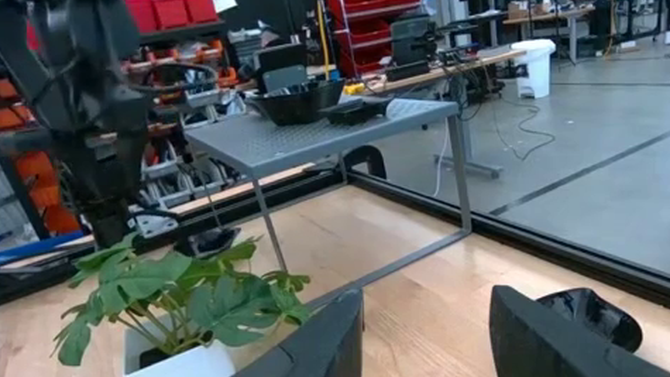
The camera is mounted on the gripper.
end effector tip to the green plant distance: 8.8 inches
